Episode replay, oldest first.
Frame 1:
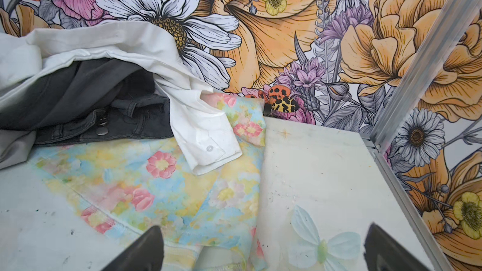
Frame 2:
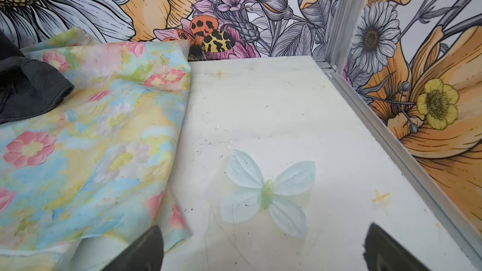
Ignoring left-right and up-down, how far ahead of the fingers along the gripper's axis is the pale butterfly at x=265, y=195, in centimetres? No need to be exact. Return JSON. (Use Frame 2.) {"estimate_cm": 10}
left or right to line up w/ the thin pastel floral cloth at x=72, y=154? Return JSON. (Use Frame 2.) {"estimate": "left"}
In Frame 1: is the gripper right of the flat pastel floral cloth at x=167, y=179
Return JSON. {"estimate": true}
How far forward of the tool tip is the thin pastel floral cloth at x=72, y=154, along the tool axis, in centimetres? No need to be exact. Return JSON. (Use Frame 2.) {"estimate_cm": 13}
